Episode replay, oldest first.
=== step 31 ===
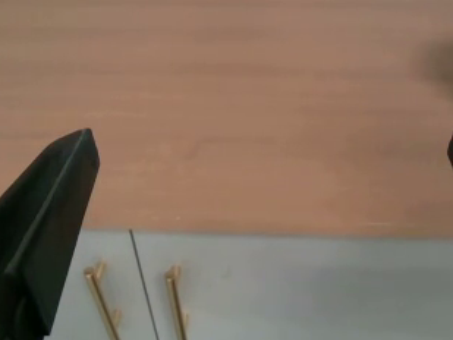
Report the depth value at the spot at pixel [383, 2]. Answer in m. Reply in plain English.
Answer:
0.762 m.
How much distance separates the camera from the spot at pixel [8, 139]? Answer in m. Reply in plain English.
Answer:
Its depth is about 0.520 m.
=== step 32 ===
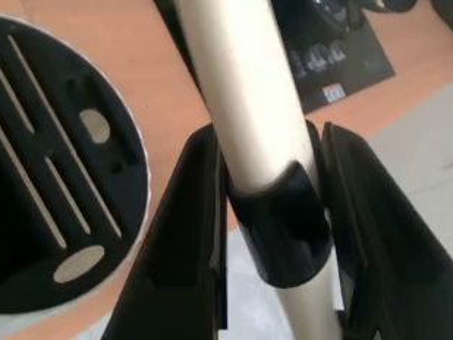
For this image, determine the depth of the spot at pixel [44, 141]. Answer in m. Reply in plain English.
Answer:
Estimated at 0.212 m.
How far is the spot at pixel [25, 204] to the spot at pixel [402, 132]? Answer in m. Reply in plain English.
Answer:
Best guess: 2.022 m.
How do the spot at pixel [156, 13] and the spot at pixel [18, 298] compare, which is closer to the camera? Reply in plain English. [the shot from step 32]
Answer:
The spot at pixel [18, 298], I think.
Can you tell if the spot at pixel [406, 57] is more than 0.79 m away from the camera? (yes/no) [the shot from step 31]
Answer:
No.
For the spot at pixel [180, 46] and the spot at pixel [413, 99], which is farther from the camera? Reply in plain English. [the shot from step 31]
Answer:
Farther: the spot at pixel [180, 46]
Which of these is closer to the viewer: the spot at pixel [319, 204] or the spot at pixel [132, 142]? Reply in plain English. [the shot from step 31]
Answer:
Should be the spot at pixel [319, 204].
